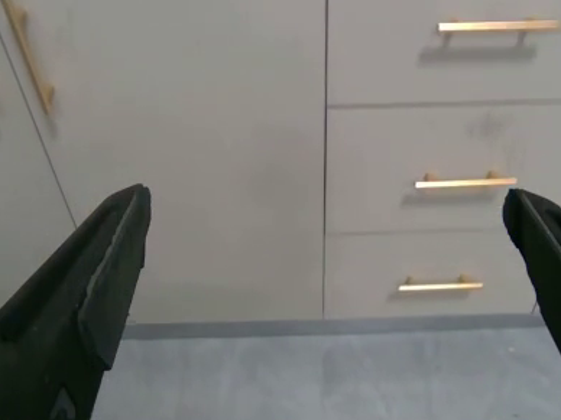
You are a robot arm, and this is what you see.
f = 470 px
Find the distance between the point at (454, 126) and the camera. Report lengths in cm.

60.4

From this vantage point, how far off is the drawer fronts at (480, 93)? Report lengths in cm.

57.7

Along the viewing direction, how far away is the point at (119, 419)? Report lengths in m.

0.839

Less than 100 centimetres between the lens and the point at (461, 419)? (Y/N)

Y.

